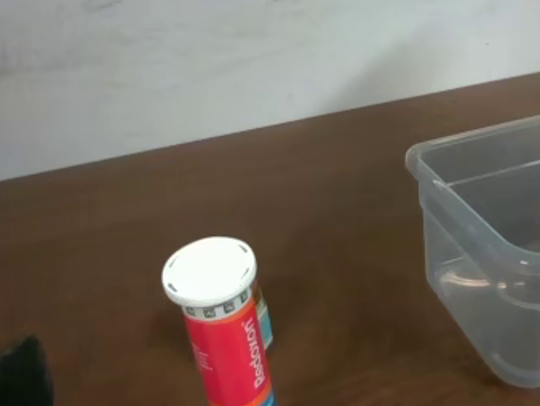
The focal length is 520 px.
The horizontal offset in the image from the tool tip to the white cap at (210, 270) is 1.3 in left.
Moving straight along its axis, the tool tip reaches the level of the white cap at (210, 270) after 3.2 in.
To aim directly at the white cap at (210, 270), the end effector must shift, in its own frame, down.
